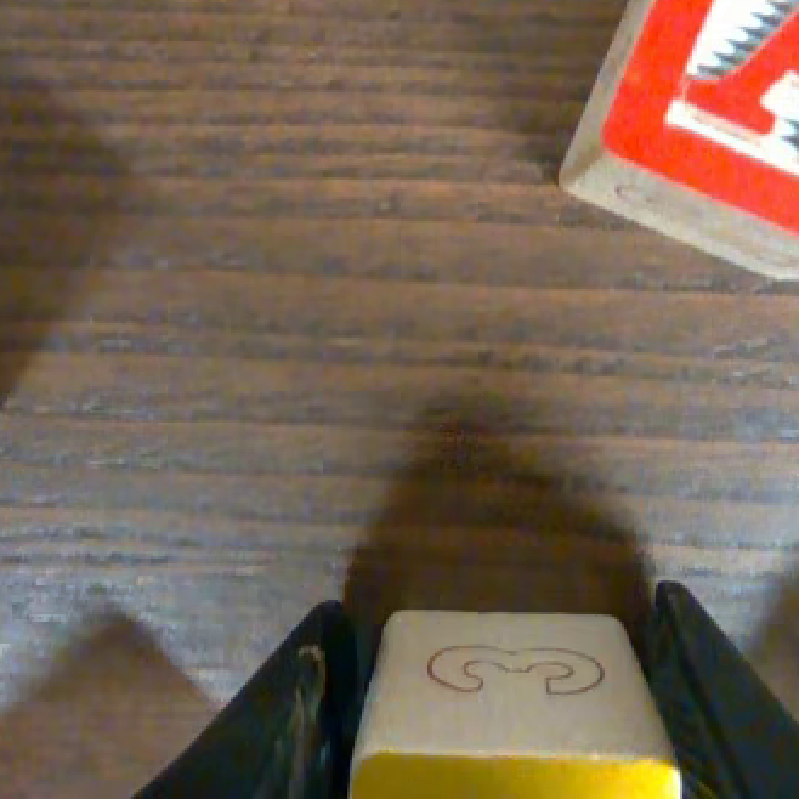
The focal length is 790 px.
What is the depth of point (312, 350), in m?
0.095
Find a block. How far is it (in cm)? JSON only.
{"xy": [508, 700], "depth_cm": 7.7}
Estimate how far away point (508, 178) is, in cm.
9.3
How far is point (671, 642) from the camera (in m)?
0.081
